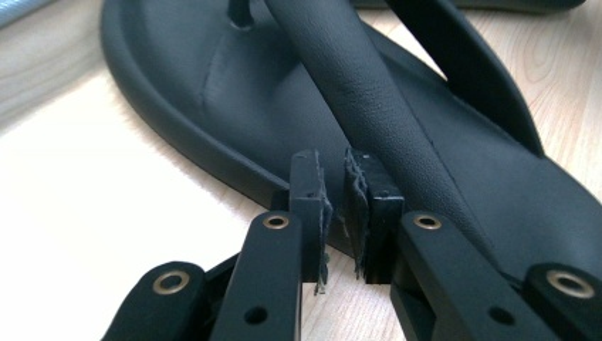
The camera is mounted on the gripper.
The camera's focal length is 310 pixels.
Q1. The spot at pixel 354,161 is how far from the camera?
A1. 9 centimeters.

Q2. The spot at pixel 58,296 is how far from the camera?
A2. 11 centimeters.

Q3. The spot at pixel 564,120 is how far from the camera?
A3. 21 centimeters.

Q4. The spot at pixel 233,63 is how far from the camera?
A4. 13 centimeters.

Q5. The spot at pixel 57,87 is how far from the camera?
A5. 13 centimeters.

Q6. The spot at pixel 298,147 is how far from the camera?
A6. 13 centimeters.

